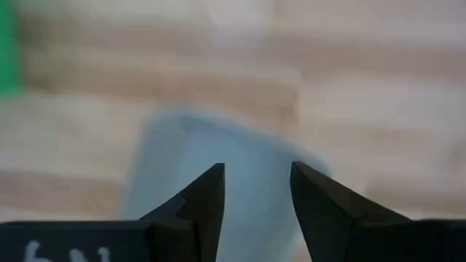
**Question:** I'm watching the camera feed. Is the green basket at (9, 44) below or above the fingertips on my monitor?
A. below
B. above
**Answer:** B.

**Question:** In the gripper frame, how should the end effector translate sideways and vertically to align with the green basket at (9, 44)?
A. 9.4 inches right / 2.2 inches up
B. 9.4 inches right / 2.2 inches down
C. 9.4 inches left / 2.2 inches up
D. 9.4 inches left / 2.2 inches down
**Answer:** C.

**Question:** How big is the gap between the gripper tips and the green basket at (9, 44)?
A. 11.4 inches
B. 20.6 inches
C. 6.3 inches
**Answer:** A.

